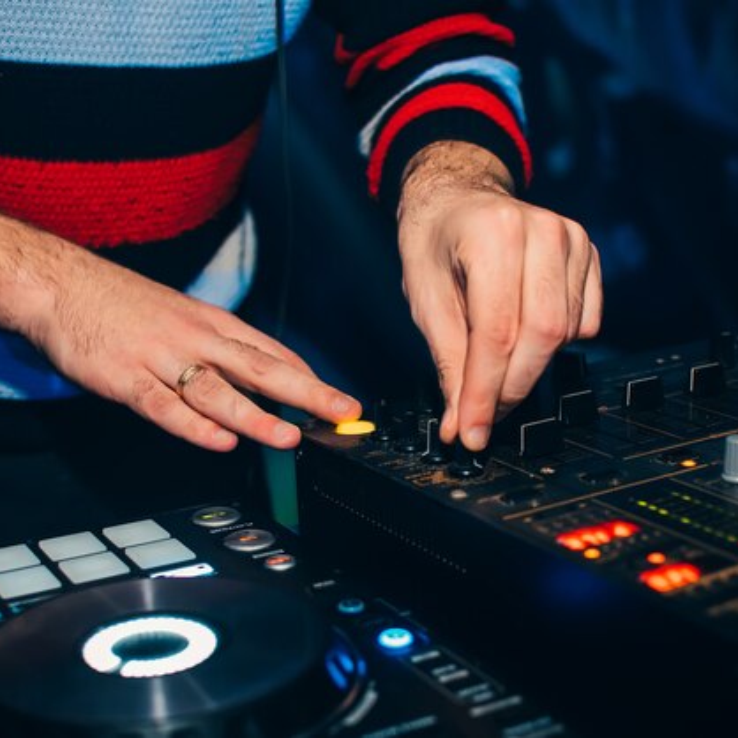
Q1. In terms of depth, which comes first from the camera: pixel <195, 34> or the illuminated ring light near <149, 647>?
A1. The illuminated ring light near <149, 647>.

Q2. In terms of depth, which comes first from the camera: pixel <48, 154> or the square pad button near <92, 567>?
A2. The square pad button near <92, 567>.

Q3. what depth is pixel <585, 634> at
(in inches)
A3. 25.3 in.

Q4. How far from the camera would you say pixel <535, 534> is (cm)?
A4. 67.2 cm.

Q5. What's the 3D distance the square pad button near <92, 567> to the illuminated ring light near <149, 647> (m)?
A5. 0.081 m.

